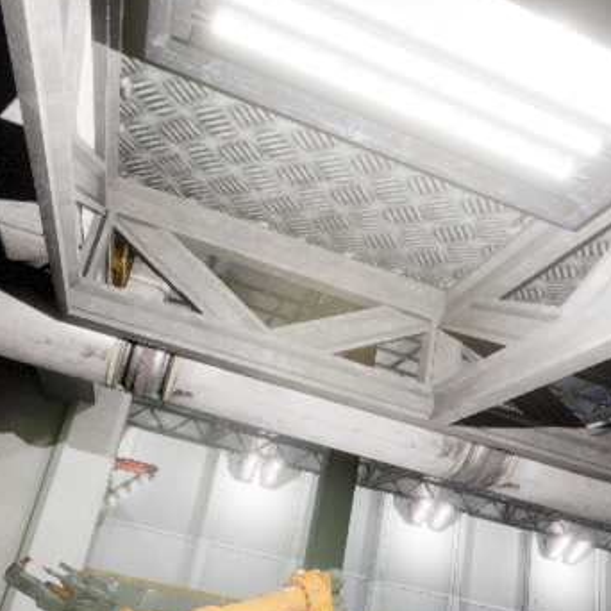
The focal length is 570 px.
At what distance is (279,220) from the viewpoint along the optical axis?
3134 millimetres

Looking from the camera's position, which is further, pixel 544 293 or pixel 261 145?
pixel 544 293

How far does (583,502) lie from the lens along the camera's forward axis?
136 inches

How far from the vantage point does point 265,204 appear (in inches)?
120

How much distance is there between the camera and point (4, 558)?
15.9ft

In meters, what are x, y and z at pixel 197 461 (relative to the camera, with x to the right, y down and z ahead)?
(-4.67, 6.78, 23.60)

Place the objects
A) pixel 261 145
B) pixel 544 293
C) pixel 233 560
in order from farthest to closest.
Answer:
1. pixel 233 560
2. pixel 544 293
3. pixel 261 145

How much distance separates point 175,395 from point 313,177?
1.28 meters

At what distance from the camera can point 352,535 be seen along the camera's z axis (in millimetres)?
24429

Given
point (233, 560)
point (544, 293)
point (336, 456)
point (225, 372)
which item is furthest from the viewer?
point (233, 560)

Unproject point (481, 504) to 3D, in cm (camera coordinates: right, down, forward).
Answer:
(861, 986, 2721)

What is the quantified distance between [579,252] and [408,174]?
3.19 feet

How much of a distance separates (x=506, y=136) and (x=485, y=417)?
1.72 m

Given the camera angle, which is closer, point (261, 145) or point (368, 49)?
point (368, 49)

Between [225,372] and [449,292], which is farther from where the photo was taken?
[449,292]

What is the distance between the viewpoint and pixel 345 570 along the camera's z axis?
77.6 ft

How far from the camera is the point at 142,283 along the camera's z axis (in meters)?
6.21

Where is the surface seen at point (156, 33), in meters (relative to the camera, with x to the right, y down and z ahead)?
(-0.45, -0.78, 1.83)

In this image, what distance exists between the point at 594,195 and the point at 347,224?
1.24 m

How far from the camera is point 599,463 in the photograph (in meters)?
3.34

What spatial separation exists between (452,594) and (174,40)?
90.3 feet

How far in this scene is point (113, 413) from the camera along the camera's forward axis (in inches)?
217

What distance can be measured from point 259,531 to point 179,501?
12.1 ft
